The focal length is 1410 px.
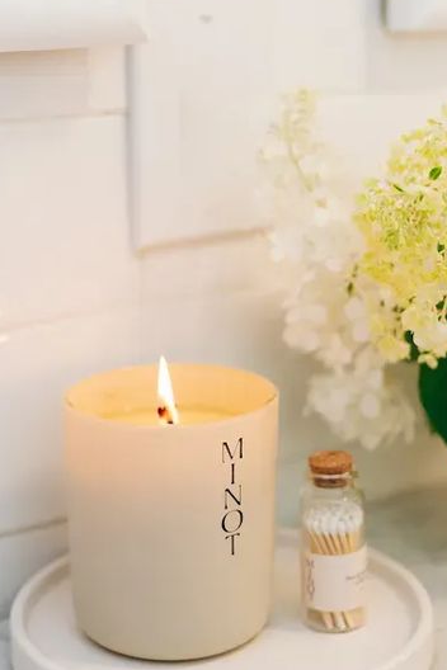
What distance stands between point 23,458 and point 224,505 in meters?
0.14

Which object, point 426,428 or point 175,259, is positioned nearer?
point 175,259

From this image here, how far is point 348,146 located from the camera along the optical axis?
0.83 metres

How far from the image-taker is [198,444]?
63cm

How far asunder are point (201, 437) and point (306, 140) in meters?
0.19

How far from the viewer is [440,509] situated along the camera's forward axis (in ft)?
2.93

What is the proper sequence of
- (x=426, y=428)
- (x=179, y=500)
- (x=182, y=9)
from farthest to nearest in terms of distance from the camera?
(x=426, y=428) > (x=182, y=9) > (x=179, y=500)

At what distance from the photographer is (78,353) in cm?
75

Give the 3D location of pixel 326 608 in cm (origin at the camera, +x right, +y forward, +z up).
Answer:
(5, 68, -13)

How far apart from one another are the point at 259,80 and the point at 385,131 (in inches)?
3.9

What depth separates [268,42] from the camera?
78 centimetres

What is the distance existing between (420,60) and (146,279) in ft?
0.76

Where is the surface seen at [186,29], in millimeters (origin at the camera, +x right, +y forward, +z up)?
(-20, 746, 163)

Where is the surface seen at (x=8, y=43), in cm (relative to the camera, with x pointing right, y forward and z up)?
(-10, 66, 14)

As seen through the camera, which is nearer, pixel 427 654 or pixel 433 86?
pixel 427 654

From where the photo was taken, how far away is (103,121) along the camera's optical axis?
2.40ft

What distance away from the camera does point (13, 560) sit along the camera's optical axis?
744 mm

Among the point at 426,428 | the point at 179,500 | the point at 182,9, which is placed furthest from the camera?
the point at 426,428

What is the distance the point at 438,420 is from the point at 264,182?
159mm

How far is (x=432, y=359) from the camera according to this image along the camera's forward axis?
0.72 meters

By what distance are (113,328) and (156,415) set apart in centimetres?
7

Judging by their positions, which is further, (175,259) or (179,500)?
(175,259)

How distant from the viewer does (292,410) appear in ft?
2.77
